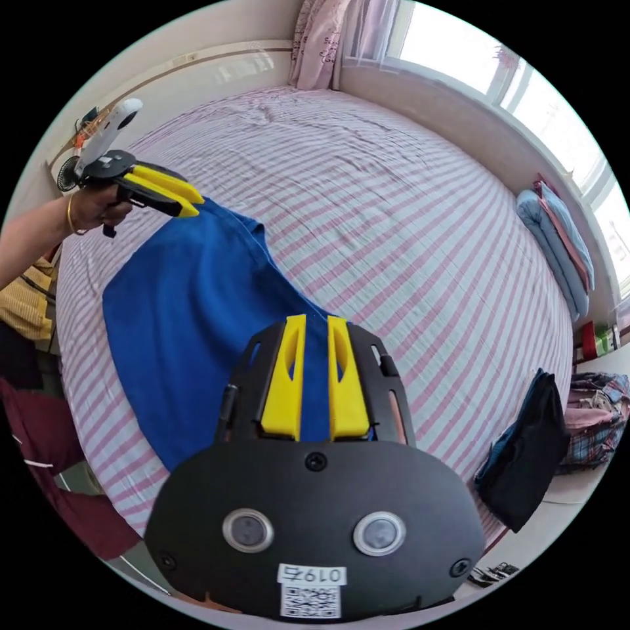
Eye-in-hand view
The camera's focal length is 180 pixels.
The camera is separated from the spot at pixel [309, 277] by 31.5 centimetres.
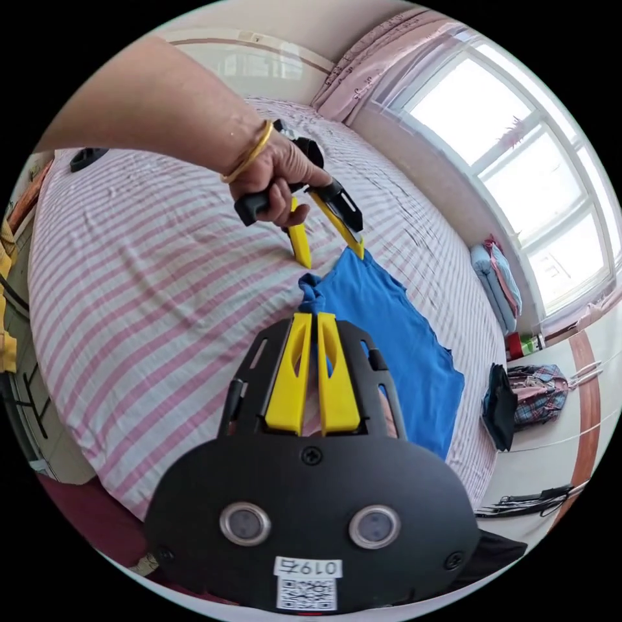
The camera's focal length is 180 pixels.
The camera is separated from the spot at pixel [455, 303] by 68.2 centimetres.
